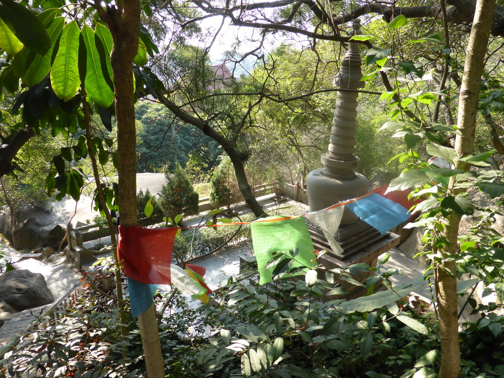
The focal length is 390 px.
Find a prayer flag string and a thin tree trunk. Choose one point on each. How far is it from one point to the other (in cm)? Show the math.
Prayer flag string: at (267, 242), depth ≈ 249.6 cm
Thin tree trunk: at (108, 222), depth ≈ 229.1 cm
Difference across the image ≈ 94.3 cm
Depth difference = 249.6 - 229.1 = 20.5 cm
Total distance = √(difference across the image² + depth difference²) = √(94.3² + 20.5²) = 96.5 cm
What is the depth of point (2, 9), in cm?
124.6
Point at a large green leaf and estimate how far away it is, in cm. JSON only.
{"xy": [381, 298], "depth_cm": 178.6}
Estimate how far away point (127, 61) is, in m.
1.493
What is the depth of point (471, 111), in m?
1.537
